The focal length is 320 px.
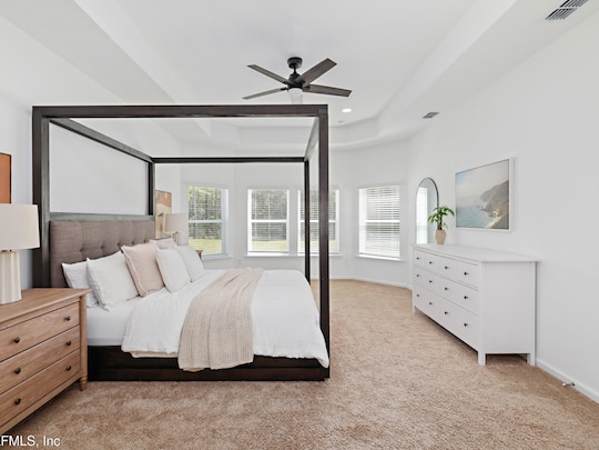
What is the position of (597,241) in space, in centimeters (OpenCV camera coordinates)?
(205, 12, 226)

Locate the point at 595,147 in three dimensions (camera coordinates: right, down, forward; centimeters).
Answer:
(206, -54, 228)

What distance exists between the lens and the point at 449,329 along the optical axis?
10.9 ft

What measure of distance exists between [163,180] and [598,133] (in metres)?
4.90

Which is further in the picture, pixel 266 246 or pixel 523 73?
pixel 266 246

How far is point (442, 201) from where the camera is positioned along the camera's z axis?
4669mm

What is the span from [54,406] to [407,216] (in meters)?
5.35

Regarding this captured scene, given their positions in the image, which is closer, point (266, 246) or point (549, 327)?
point (549, 327)

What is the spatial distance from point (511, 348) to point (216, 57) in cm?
390

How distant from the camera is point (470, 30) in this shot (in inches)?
103

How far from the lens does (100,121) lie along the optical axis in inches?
130

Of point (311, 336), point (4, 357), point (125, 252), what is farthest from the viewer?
point (125, 252)

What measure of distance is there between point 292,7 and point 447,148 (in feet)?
9.52

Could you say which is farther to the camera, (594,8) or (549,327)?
(549,327)

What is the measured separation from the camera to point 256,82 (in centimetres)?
400

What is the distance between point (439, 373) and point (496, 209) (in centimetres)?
178

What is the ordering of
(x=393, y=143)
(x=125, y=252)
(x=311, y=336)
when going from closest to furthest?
(x=311, y=336) < (x=125, y=252) < (x=393, y=143)

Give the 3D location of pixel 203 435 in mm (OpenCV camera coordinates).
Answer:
(-557, 1216, 1863)

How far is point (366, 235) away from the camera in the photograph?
6469 millimetres

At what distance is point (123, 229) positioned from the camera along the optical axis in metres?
3.53

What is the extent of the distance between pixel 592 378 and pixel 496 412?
802 mm

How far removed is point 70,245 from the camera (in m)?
2.67

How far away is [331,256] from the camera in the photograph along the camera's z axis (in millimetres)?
6582
